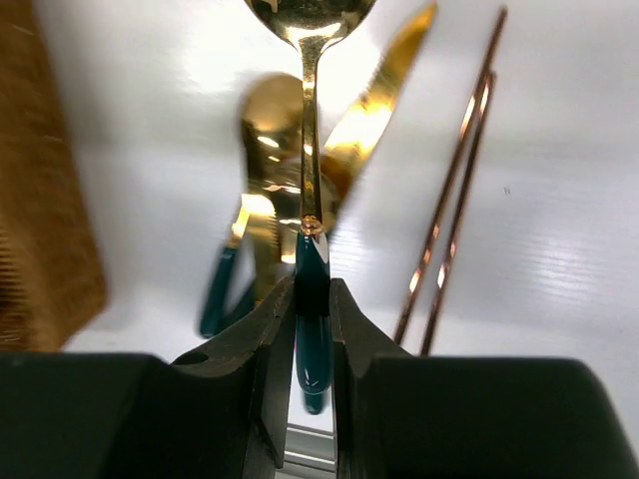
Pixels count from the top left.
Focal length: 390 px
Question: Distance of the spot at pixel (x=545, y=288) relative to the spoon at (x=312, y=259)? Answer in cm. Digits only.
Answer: 14.9

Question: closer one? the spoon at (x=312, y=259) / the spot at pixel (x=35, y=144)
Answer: spoon at (x=312, y=259)

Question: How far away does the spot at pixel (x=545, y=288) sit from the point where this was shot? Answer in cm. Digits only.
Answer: 21.3

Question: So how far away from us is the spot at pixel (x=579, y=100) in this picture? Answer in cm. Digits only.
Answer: 17.6

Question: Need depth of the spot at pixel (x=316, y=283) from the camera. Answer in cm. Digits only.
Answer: 13.7

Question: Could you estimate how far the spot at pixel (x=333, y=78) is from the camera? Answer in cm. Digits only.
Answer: 19.8

